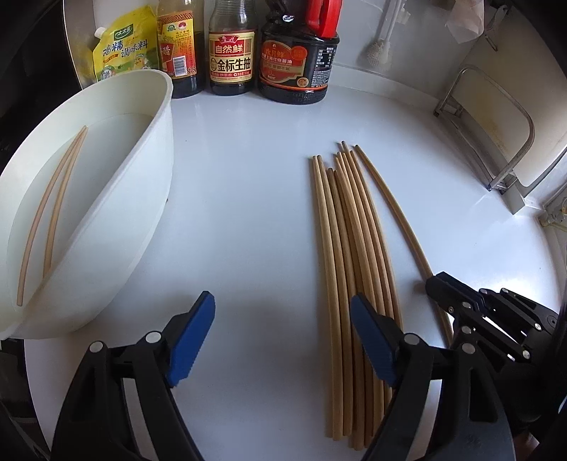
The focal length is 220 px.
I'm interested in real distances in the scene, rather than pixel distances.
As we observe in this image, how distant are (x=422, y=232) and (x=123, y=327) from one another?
26.8cm

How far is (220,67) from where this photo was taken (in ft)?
0.687

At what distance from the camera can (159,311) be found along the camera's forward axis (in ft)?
0.410

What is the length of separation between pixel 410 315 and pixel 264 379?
0.393ft

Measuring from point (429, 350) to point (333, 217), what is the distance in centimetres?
12.4

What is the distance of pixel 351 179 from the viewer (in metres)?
0.193

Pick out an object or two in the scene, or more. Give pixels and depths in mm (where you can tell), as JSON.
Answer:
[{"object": "yellow seasoning pouch", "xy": [120, 50]}, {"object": "white bowl", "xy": [167, 106], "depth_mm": 102}, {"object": "metal rack", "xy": [496, 142]}, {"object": "brush", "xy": [379, 50]}]

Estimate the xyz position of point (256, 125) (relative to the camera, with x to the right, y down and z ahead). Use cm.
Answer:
(-3.0, -12.8, 22.3)

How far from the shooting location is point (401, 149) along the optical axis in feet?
0.785

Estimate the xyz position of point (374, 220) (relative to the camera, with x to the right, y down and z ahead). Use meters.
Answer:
(0.077, -0.014, 0.173)

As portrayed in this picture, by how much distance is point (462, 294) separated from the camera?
0.370 feet

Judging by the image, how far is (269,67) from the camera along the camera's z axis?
8.30 inches

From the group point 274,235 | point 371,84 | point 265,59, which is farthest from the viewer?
point 371,84

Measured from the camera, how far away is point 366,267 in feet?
0.491

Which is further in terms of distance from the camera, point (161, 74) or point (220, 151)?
point (220, 151)

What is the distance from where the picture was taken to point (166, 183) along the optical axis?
141mm

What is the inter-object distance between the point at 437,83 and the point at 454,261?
393mm

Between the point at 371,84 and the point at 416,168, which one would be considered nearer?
the point at 416,168
